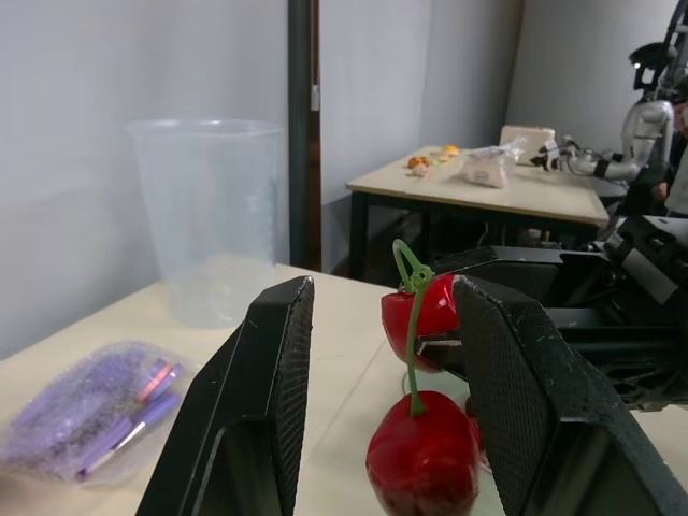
the spot at pixel (495, 459) ↔ the arched stem located at (410, 344) distance (m) = 0.036
the spot at pixel (145, 186) → the spot at pixel (310, 17) length (m) = 0.736
estimated depth of the spot at pixel (42, 457) (m) = 0.357
foreground pick, the spot at pixel (460, 283) vs the spot at pixel (655, 266) = spot at pixel (460, 283)
farther of the spot at pixel (145, 186) and the arched stem located at (410, 344) = spot at pixel (145, 186)
Euclidean distance the spot at pixel (655, 266) to the spot at pixel (42, 457) (m) = 0.452
depth of the spot at pixel (315, 74) (m) = 1.128
lens-to-spot at pixel (495, 459) distance (m) = 0.075
